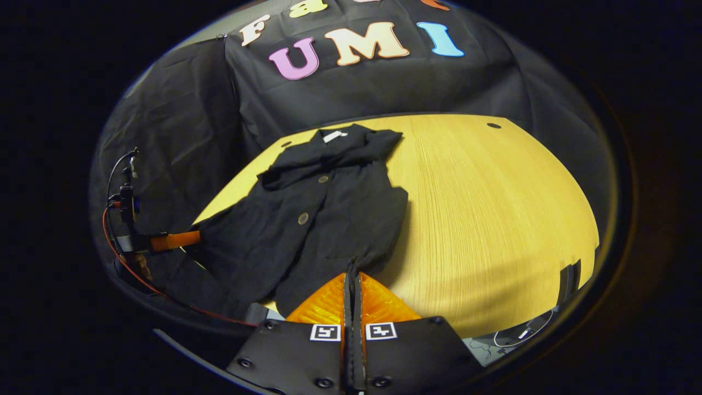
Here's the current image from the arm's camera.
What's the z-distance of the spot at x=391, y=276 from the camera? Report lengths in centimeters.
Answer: The estimated depth of the spot at x=391, y=276 from the camera is 19.9 cm.
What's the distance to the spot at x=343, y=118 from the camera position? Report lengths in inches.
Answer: From the viewpoint of this photo, the spot at x=343, y=118 is 34.6 in away.
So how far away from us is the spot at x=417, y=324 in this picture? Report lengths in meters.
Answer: The distance from the camera to the spot at x=417, y=324 is 0.067 m.
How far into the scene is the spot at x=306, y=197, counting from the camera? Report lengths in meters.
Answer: The camera sees the spot at x=306, y=197 at a depth of 0.346 m.
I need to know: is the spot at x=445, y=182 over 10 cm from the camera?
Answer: yes
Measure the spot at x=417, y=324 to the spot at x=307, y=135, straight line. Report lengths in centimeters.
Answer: In the real scene, the spot at x=417, y=324 and the spot at x=307, y=135 are separated by 83.3 cm, point to point.
